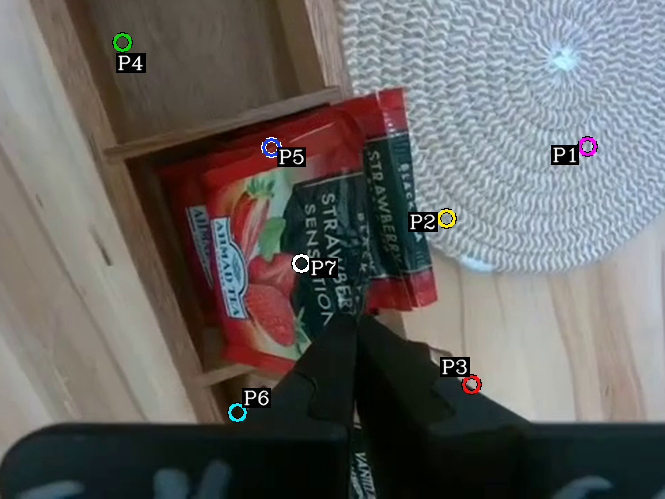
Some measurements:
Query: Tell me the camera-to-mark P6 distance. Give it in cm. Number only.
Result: 16.4
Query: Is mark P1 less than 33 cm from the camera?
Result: yes
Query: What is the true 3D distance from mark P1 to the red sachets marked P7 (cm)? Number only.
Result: 15.8
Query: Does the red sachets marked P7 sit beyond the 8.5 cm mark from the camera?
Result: yes
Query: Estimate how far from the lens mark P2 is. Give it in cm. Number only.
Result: 20.0
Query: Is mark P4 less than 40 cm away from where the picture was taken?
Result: yes
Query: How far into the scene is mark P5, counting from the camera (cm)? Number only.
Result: 12.7
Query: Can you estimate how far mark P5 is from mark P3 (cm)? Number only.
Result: 17.4
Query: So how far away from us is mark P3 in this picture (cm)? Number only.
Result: 23.8
